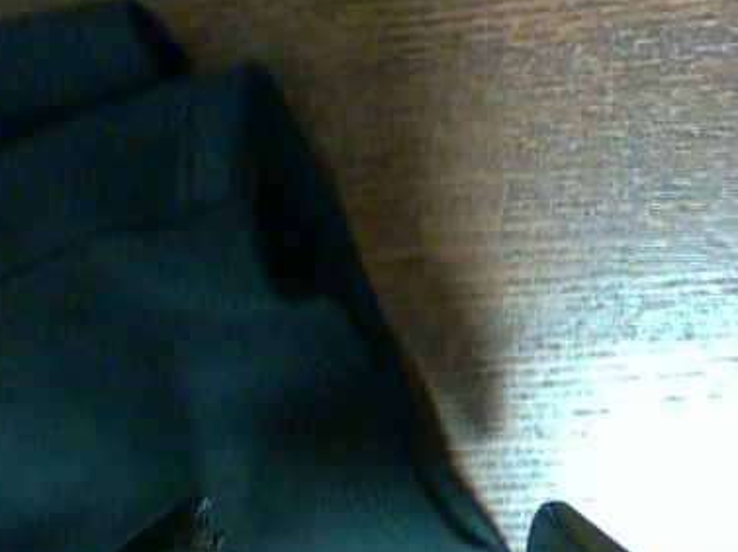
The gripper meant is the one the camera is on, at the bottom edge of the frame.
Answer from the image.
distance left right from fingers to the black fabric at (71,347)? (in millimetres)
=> Estimate: 51 mm to the left.
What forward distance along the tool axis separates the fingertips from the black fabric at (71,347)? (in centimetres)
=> I'd say 2.2 cm.
